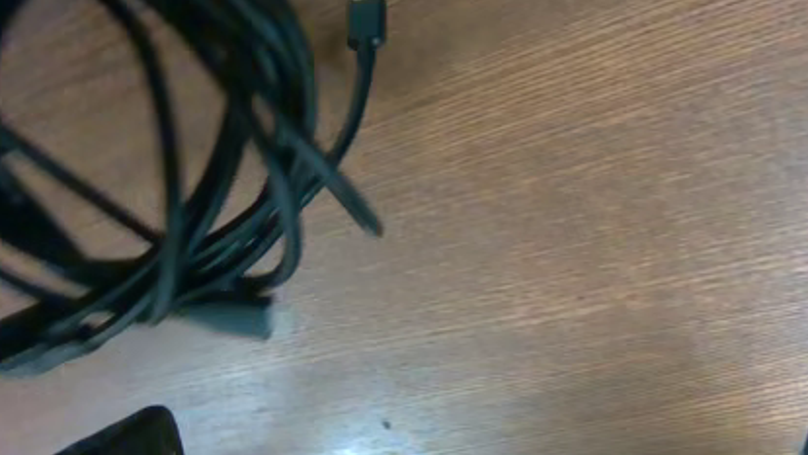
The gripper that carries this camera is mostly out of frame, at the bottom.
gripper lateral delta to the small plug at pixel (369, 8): Left by 2.2 in.
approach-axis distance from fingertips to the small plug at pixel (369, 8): 8.4 in.
